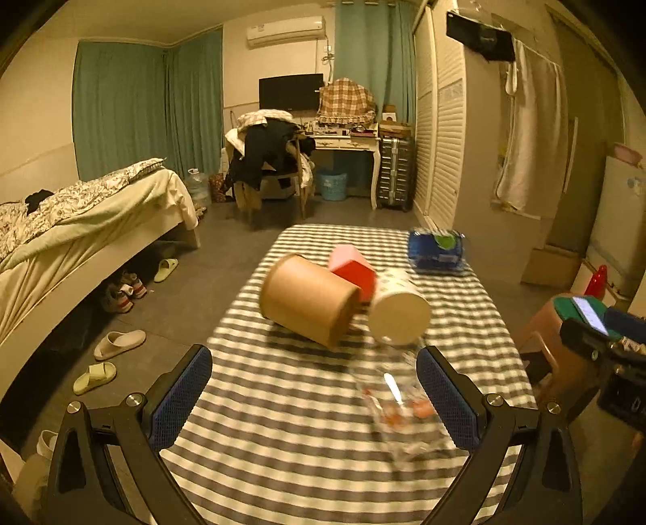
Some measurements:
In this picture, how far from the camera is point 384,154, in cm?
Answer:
approximately 202.6 centimeters
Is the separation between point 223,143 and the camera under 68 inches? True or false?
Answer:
false
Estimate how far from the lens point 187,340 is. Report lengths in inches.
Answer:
approximately 36.9 inches
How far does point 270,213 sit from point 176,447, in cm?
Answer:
approximately 222.1 centimeters
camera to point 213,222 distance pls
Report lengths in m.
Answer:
approximately 2.099 meters
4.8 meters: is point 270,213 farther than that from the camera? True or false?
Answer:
false
